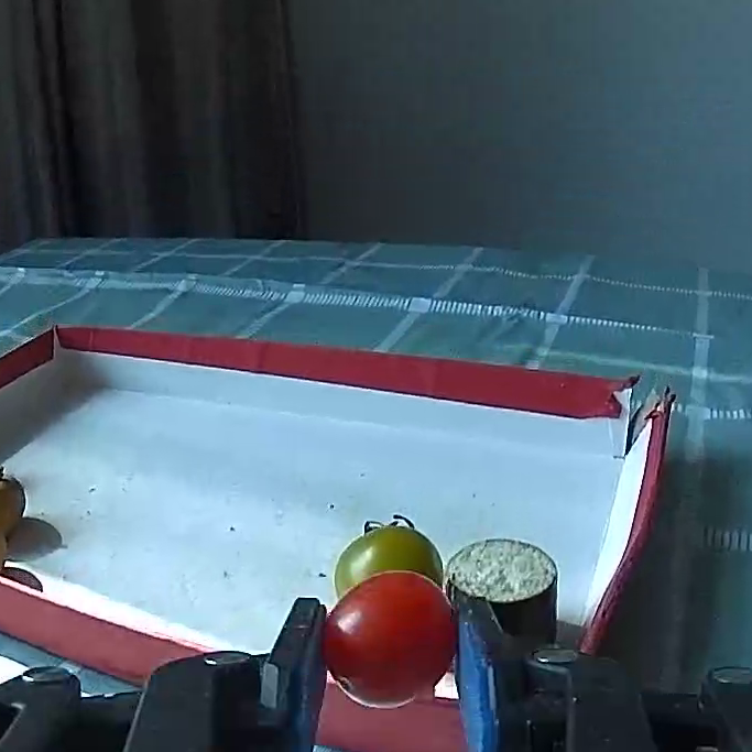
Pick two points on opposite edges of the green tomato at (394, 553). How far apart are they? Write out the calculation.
Physical span ≈ 3.0 cm
Endpoints: (338, 560), (435, 548)
Span in the image = sqrt((435 - 338)^2 + (560 - 548)^2) = 98 px
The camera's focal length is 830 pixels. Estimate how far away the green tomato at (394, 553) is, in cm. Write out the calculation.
Distance from the camera = focal length * physical span / span in the image = 830 * 3.0 / 98 = 25.4 cm
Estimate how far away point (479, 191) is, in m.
1.242
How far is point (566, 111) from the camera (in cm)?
110.7
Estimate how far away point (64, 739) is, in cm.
7.8
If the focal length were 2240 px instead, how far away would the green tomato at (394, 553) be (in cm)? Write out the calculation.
Distance from the camera = focal length * physical span / span in the image = 2240 * 3.0 / 98 = 68.6 cm
